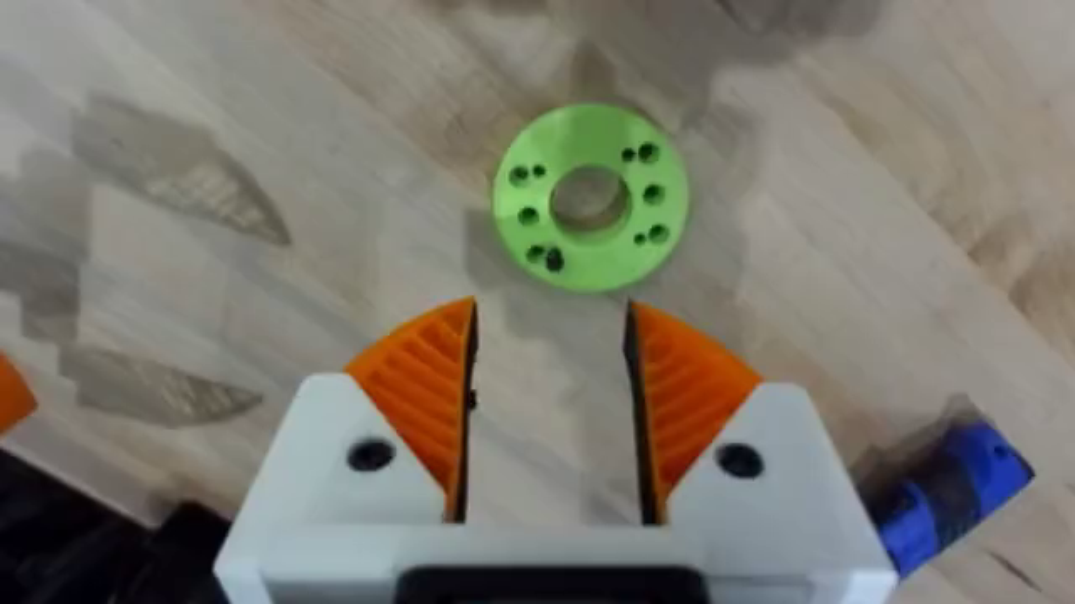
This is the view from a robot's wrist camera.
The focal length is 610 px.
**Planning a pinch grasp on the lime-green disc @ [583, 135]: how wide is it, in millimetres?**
Looks like 86 millimetres.

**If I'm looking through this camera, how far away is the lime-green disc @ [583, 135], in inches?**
It's 10 inches away.

